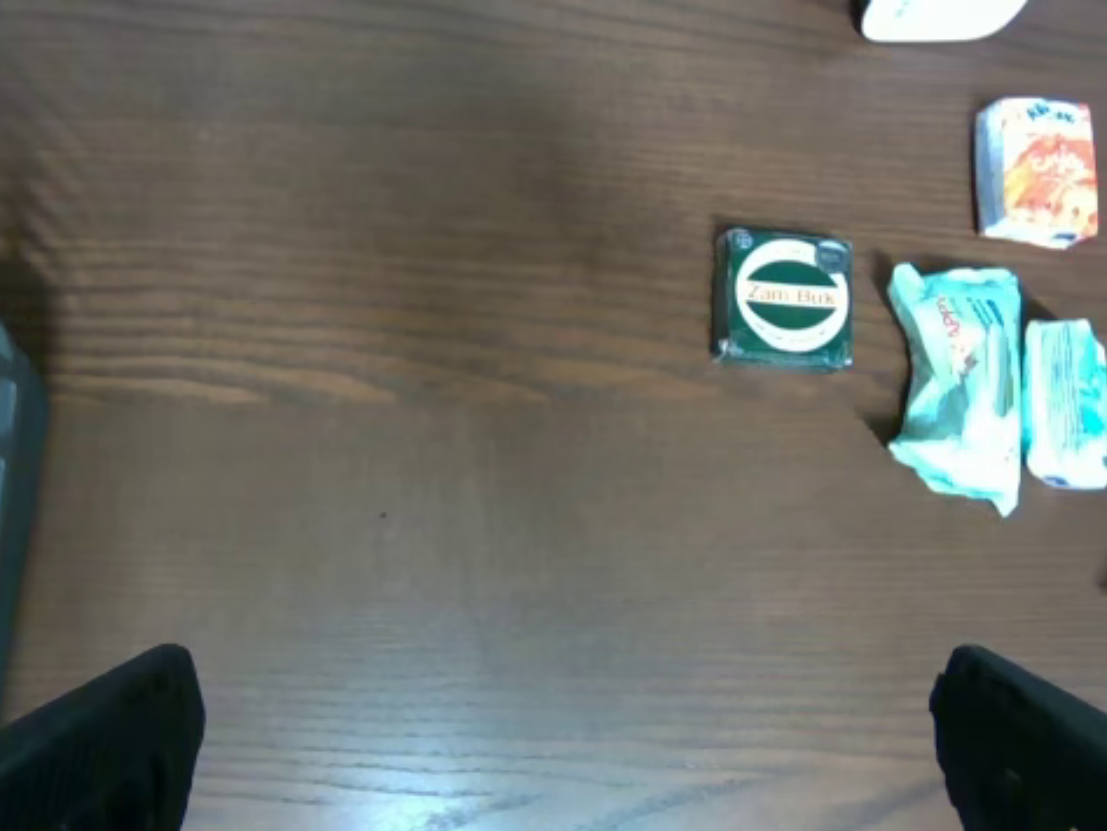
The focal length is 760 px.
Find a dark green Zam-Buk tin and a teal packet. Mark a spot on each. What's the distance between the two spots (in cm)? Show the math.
Dark green Zam-Buk tin: at (780, 270), depth ~ 36.4 cm
Teal packet: at (958, 307), depth ~ 36.9 cm
Offset in the image plane ~ 9.0 cm
Depth offset = 36.9 - 36.4 = 0.5 cm
Straight-line distance = sqrt(offset in the image plane**2 + depth offset**2) = sqrt(9.0**2 + 0.5**2) = 9.0 cm
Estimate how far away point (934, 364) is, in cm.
36.2
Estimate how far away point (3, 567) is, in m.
0.320
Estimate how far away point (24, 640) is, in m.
0.330
